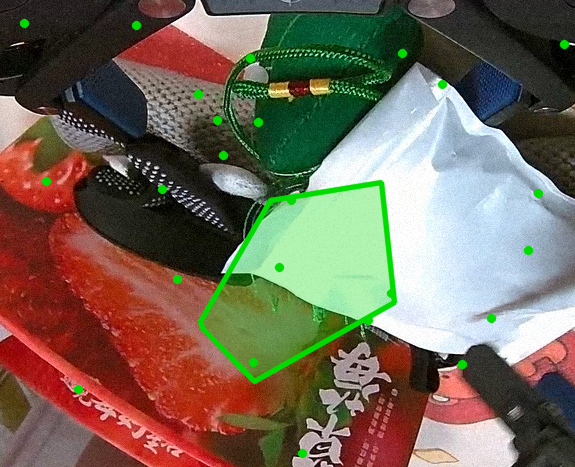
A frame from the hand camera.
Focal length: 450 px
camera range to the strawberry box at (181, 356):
22.2 centimeters
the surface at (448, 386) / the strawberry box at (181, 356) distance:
18.4 centimeters
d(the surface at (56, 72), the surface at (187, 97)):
11.2 centimeters
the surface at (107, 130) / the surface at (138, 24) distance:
5.6 centimeters
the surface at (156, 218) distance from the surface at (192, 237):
1.9 centimeters
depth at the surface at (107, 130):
11.1 centimeters
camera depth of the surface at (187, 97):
18.2 centimeters
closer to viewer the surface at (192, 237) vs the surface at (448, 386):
the surface at (192, 237)
